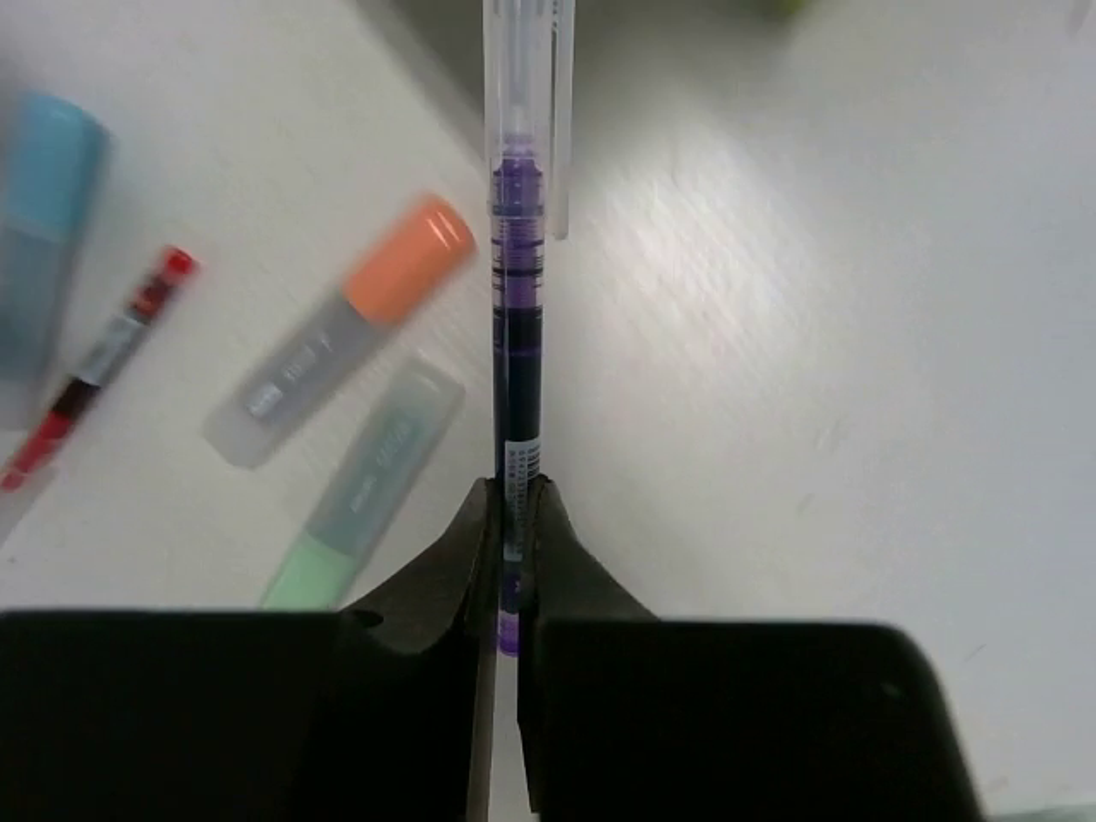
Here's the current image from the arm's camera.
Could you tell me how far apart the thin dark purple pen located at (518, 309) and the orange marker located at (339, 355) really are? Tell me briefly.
Just about 13.1 cm.

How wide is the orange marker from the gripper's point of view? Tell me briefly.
roughly 2.5 cm

